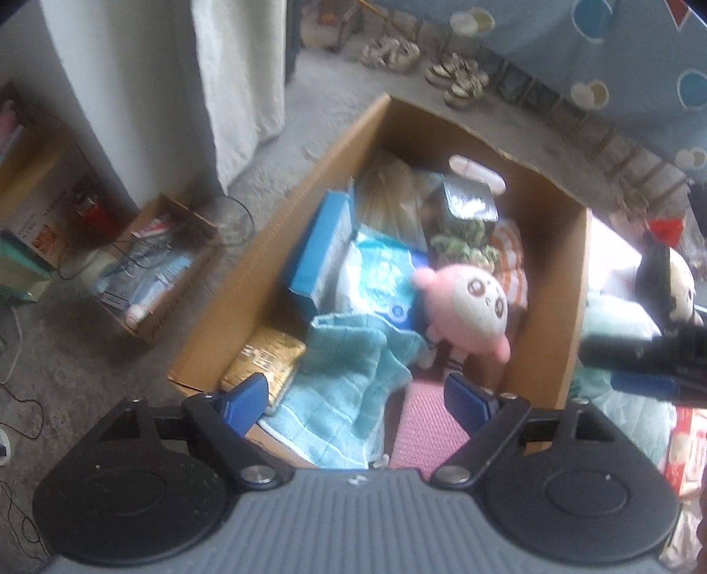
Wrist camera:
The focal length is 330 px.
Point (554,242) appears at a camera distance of 35.2 centimeters.
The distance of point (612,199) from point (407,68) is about 109.3 centimeters.
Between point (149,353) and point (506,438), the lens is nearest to point (506,438).
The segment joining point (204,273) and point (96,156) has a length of 40.4 centimeters.
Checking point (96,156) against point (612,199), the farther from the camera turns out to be point (612,199).
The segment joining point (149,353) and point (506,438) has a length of 79.9 centimeters.
